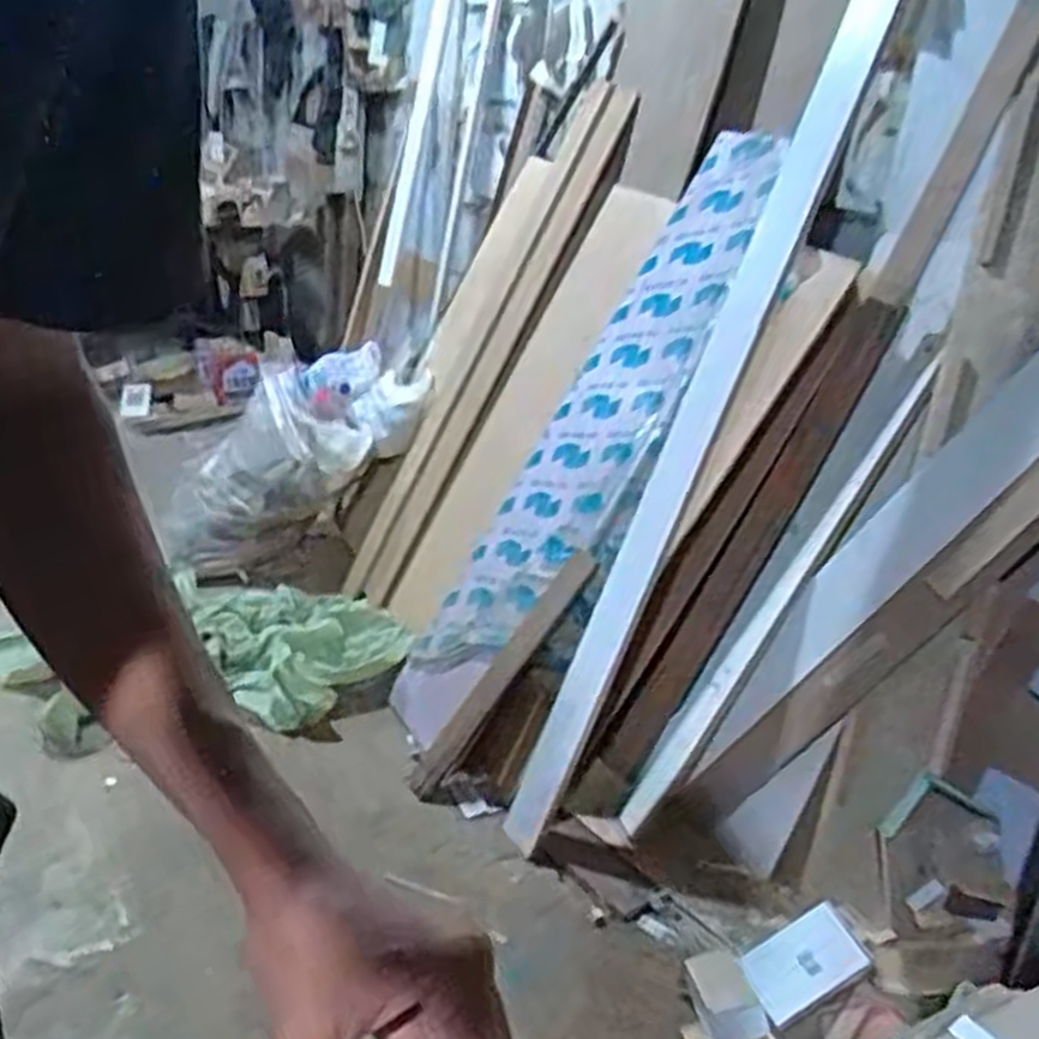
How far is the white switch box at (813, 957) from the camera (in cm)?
144.4
